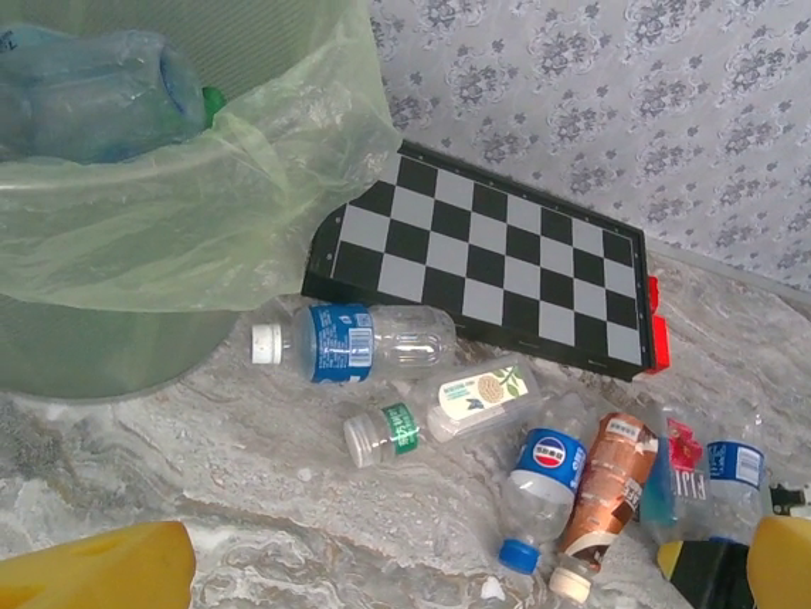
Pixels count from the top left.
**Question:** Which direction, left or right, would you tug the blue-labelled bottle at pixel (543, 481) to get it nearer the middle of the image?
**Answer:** left

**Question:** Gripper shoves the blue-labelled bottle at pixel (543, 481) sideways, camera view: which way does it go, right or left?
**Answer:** right

